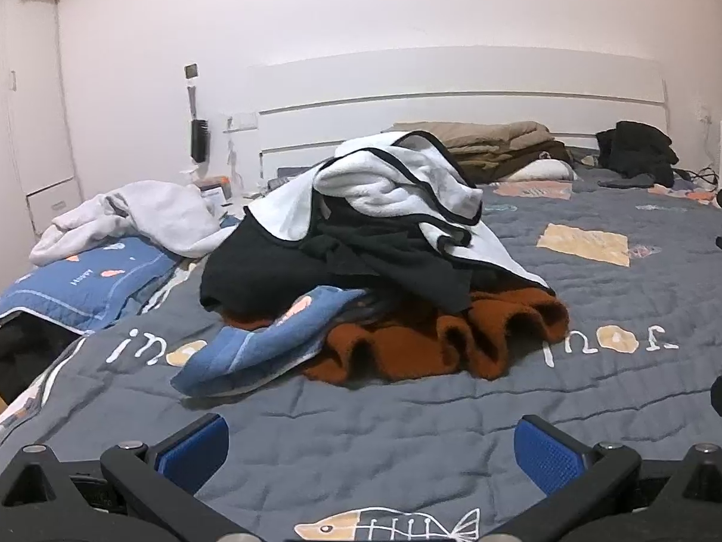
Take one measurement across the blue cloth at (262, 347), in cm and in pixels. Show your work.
Real span ≈ 20.3 cm
Opposite edges: (172, 386), (339, 315)
Apparent span = sqrt((339 - 172)^2 + (386 - 315)^2) = 181 px
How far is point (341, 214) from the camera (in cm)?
60.0
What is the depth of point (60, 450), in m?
0.386
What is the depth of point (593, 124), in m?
1.538
